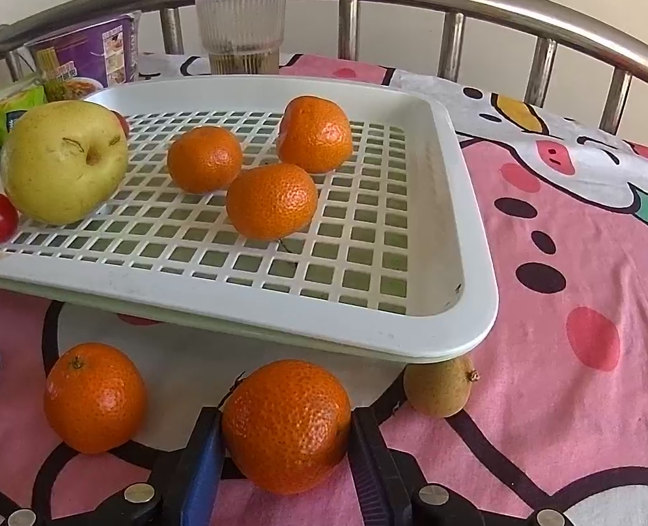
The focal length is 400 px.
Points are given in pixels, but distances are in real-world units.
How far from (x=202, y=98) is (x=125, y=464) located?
0.967ft

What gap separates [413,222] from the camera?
19.9 cm

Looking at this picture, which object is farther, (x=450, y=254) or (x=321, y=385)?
(x=450, y=254)

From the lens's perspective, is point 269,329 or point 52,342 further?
point 52,342

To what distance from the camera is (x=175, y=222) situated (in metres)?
0.193

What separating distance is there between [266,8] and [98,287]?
1.004ft

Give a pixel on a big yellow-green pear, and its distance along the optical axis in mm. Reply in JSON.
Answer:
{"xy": [62, 160], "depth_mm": 156}

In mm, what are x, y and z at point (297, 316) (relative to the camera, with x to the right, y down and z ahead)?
(-8, 16, 117)

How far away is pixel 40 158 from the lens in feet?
0.489

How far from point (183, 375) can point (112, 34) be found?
359 millimetres

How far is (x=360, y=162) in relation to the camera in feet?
0.810

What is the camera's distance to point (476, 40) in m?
0.469

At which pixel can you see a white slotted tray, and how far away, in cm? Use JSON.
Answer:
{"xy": [465, 218], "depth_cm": 16.4}

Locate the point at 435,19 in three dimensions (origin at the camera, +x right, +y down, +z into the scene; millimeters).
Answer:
(164, -349, 478)

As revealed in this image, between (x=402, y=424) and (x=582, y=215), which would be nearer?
(x=402, y=424)

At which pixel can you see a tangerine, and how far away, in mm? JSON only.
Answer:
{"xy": [289, 424], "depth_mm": 97}

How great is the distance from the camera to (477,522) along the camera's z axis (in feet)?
0.208

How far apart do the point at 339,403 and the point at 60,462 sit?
0.335 ft

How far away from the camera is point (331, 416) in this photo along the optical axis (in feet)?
0.330

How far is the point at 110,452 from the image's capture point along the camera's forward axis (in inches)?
4.43
